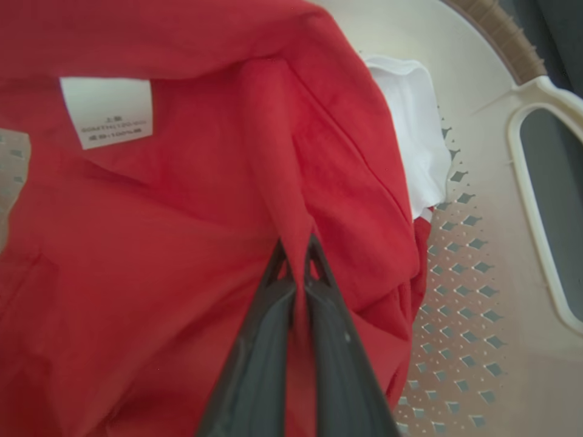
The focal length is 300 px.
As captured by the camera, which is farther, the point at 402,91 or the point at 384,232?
the point at 402,91

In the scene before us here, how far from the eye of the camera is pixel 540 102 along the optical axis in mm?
124

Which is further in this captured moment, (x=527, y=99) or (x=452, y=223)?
(x=452, y=223)

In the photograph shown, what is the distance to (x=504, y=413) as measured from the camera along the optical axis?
118mm

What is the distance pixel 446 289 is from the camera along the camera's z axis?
17.2 cm

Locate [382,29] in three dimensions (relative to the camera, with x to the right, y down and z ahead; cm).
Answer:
(4.8, -10.0, 15.6)

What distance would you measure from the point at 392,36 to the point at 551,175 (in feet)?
1.051

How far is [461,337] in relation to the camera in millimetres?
156

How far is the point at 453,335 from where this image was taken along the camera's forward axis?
161 millimetres

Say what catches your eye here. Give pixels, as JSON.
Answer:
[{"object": "white panel", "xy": [410, 140]}, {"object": "white neck label", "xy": [107, 109]}]

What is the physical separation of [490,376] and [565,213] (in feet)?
1.041

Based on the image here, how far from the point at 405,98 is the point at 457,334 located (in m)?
0.134

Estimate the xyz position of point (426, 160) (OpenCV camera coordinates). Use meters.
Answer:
(0.075, -0.032, 0.162)

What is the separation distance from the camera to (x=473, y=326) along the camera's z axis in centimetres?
15.2

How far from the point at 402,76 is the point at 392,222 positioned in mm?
86

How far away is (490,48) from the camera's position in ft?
0.446

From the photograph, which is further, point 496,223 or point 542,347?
point 496,223

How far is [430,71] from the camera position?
6.24 inches
